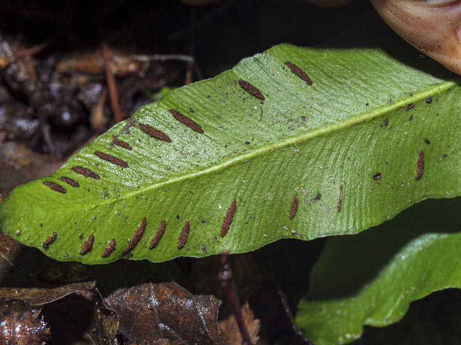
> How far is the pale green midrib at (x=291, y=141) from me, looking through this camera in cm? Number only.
14.8
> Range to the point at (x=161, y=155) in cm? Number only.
14.7
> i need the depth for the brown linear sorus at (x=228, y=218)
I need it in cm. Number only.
14.9
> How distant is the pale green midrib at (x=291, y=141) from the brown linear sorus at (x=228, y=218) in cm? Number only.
2.3
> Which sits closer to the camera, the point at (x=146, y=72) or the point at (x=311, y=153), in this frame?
point at (x=311, y=153)
